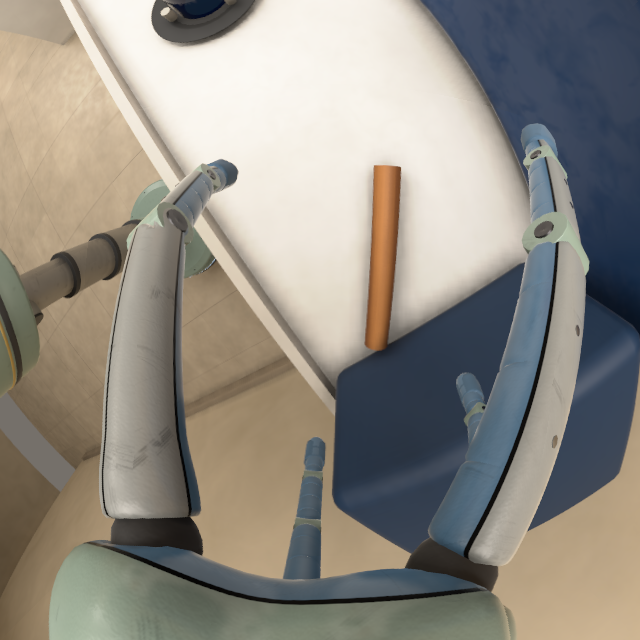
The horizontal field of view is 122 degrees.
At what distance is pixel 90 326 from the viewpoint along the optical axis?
1.63 metres

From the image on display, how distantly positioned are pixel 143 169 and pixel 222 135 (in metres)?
1.24

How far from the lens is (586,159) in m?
0.19

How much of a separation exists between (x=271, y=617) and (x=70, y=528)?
2572mm

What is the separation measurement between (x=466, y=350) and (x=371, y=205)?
22.6 centimetres

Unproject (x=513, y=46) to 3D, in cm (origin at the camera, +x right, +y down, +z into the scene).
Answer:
(19.9, -28.1, 17.0)

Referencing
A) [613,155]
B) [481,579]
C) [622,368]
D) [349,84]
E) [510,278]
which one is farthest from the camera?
[510,278]

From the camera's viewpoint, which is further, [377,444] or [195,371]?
[195,371]

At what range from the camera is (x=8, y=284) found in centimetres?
31.4

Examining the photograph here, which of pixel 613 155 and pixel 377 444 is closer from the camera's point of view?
pixel 613 155

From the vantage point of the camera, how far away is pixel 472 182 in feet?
1.17

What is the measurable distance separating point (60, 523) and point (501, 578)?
285.6cm

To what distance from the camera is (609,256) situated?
22.2 centimetres

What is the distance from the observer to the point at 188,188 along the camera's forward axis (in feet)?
0.28

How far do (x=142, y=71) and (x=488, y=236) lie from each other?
0.60 m

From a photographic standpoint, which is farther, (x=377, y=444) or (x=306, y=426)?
(x=306, y=426)

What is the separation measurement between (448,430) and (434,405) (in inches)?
1.62

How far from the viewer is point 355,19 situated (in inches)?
10.35

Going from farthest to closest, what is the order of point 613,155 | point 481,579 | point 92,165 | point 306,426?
point 92,165, point 306,426, point 613,155, point 481,579

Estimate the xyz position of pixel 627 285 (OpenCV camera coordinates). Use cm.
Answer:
(33.9, -3.8, 20.6)

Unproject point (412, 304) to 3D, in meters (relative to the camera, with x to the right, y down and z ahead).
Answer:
(0.141, -0.024, 0.444)

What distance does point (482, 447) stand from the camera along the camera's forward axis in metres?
0.04

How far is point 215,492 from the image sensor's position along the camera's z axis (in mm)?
983
